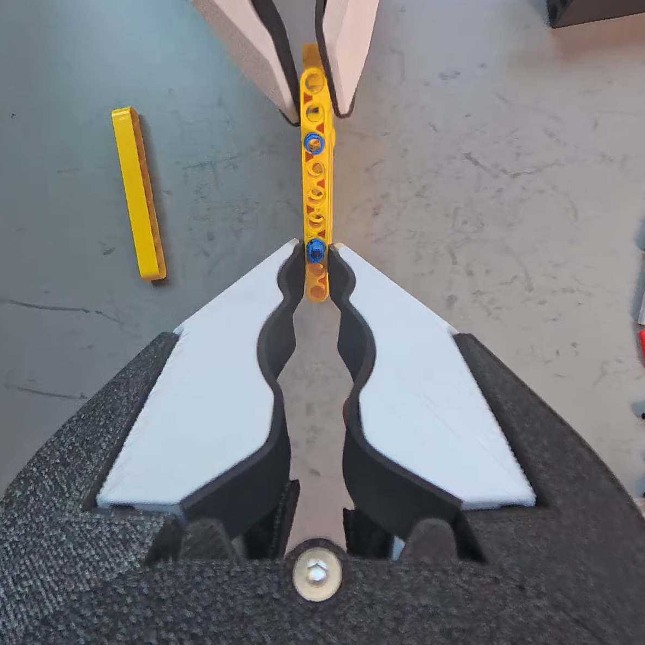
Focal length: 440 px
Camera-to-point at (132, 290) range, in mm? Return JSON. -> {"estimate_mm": 186}
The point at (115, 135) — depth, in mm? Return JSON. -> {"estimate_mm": 173}
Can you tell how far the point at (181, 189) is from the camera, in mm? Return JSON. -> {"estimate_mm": 180}
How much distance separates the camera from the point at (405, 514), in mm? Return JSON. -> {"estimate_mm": 72}
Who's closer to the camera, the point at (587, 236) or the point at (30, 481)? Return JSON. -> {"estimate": "point at (30, 481)"}
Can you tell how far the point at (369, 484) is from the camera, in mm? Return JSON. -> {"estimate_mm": 75}
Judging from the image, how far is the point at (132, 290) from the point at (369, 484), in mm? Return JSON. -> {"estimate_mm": 148}
